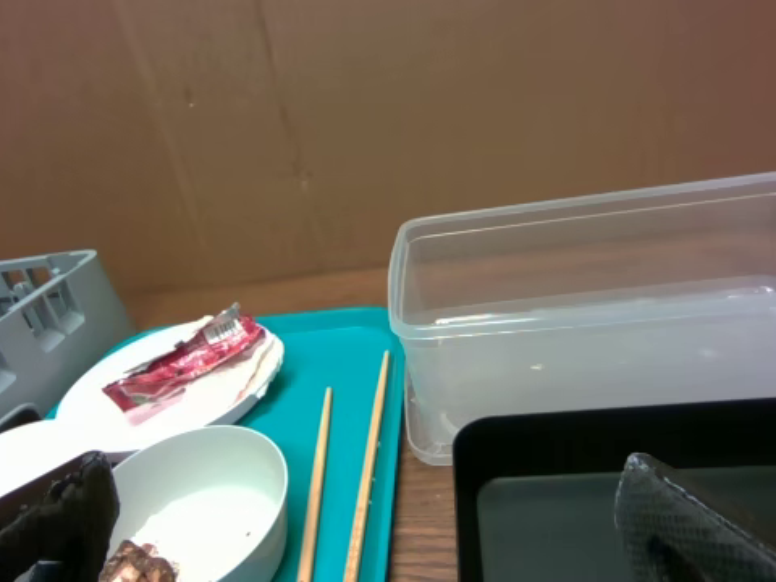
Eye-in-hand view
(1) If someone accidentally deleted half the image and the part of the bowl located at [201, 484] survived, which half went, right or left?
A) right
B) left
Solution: A
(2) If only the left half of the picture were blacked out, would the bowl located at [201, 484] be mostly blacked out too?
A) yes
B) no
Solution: A
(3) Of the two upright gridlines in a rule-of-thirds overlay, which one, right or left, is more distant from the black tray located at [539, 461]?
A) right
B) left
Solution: B
